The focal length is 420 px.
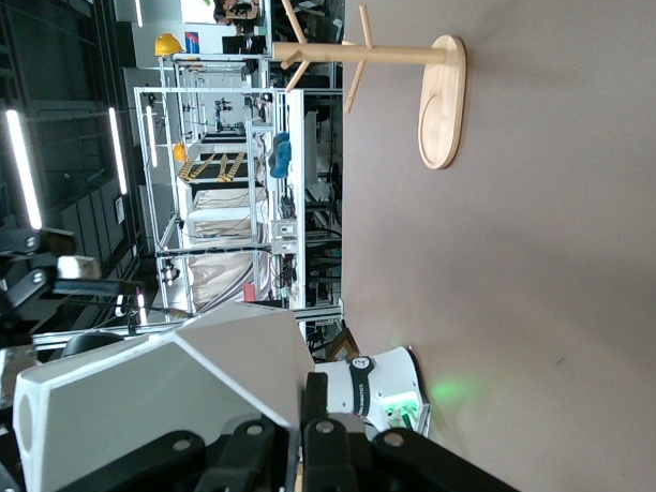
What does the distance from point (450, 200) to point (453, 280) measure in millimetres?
142

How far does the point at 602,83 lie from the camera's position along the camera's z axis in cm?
41.2

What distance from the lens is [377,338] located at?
122.1 centimetres

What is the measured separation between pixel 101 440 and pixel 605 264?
1.510ft

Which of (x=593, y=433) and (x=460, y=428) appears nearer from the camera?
(x=593, y=433)

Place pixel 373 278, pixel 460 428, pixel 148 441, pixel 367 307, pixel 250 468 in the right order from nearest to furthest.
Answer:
pixel 250 468
pixel 148 441
pixel 460 428
pixel 373 278
pixel 367 307

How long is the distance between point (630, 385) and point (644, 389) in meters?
0.014

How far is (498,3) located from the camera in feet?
1.851

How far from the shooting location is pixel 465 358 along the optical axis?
0.720 m

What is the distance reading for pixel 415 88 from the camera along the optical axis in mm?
856

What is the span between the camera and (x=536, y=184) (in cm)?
51.7

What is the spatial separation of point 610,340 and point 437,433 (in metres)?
0.519

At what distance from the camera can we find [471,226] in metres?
0.676

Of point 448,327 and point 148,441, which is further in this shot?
point 448,327

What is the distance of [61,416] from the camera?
0.533 feet

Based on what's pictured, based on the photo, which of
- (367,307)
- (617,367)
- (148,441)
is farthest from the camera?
(367,307)

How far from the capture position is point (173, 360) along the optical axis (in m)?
0.184

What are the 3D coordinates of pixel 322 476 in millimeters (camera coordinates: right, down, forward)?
(-1, 50, 90)

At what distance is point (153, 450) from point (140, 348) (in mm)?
82

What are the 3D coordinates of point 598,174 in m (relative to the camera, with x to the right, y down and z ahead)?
(0.279, -0.074, 0.424)

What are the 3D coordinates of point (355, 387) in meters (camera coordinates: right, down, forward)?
(0.057, 0.295, 0.866)

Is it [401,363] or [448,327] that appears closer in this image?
[448,327]

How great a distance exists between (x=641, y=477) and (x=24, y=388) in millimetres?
512
